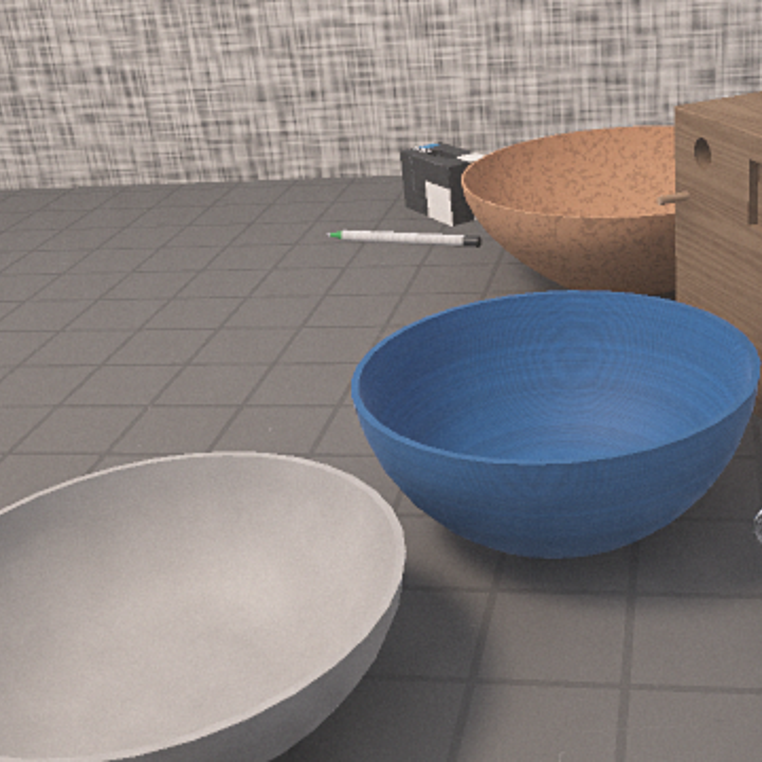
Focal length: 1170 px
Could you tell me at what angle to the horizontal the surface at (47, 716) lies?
About 7°
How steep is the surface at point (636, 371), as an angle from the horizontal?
About 61°
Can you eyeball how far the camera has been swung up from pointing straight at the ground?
About 65°
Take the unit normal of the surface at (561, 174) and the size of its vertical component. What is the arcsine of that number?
About 33°
